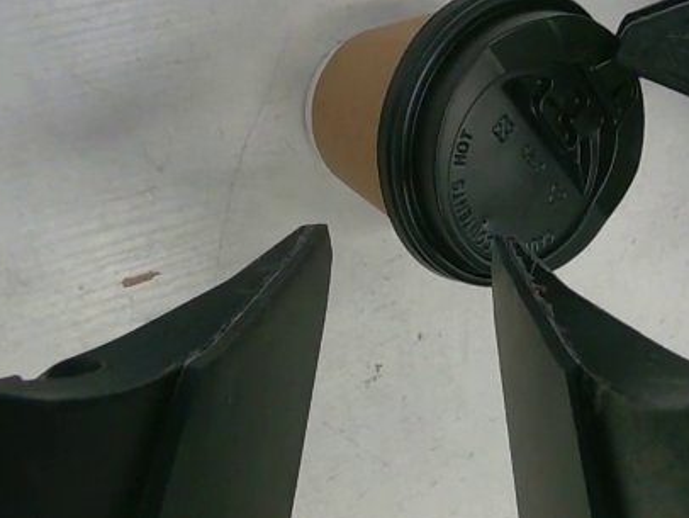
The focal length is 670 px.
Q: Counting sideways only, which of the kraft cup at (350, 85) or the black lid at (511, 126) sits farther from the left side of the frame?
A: The black lid.
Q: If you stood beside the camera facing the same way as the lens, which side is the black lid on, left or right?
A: Right.
